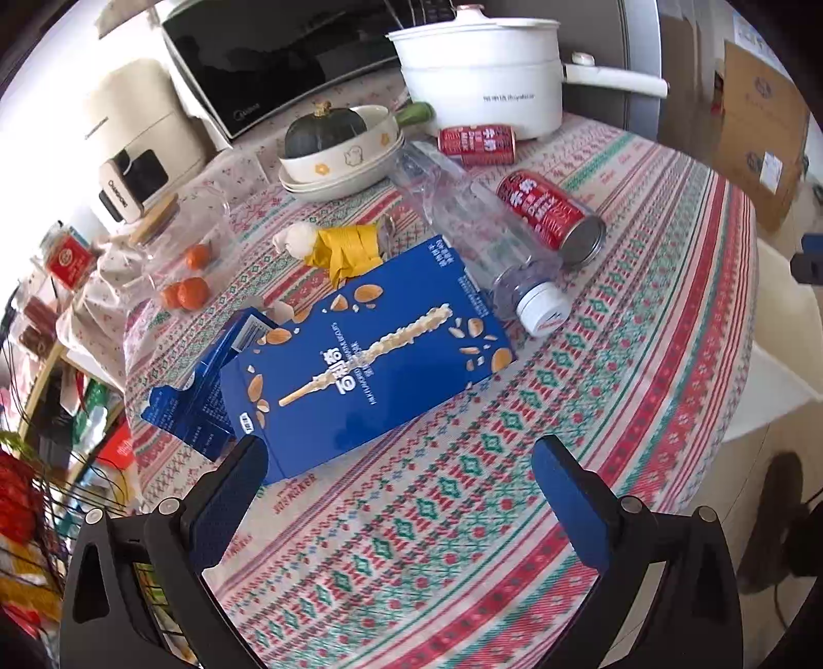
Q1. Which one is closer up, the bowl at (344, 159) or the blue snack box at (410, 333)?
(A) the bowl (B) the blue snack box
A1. (B)

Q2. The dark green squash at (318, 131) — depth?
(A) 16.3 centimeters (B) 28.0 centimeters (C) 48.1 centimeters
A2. (B)

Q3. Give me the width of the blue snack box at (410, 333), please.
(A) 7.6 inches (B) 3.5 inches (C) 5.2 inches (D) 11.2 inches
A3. (B)

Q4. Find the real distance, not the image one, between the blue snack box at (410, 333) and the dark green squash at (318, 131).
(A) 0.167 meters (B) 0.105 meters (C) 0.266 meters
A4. (C)

